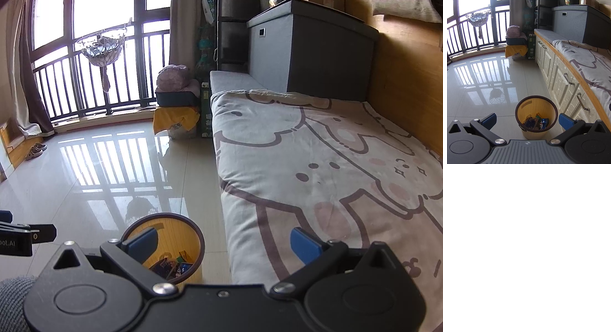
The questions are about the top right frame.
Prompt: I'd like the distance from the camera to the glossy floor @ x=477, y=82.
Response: 114.1 cm.

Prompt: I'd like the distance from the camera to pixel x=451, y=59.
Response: 175.6 cm.

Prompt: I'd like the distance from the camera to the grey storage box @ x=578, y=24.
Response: 58.4 cm.

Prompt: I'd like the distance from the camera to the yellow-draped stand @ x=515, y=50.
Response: 138.6 cm.

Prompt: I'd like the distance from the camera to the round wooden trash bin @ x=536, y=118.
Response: 63.0 cm.

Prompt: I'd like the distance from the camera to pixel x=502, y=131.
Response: 65.8 cm.

